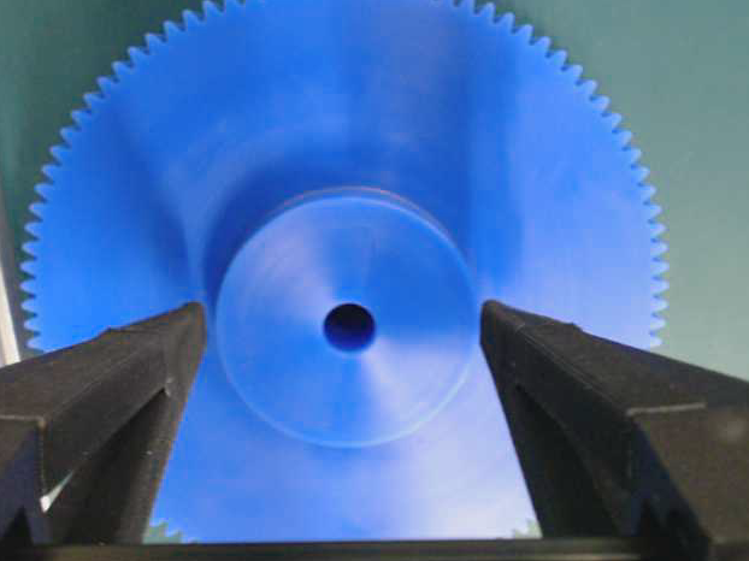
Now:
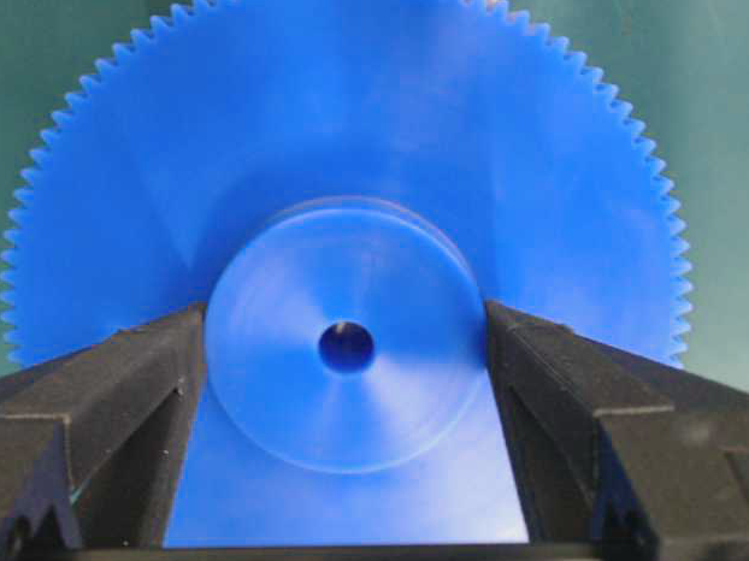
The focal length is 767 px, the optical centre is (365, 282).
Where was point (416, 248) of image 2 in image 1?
moved
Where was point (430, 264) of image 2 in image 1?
moved
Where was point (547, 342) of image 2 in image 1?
on the gripper
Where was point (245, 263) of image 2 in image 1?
moved
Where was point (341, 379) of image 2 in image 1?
moved
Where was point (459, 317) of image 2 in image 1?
moved
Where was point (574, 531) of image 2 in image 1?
on the gripper
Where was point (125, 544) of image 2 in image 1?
on the gripper
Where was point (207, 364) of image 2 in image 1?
moved
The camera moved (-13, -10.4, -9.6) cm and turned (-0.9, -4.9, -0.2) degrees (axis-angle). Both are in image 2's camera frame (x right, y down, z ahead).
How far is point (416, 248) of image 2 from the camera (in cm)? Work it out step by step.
Same point in image 1: it moved, so can't triangulate
Depth ≈ 15.8 cm
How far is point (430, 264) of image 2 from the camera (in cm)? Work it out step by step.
Same point in image 1: it moved, so can't triangulate
Depth ≈ 15.8 cm
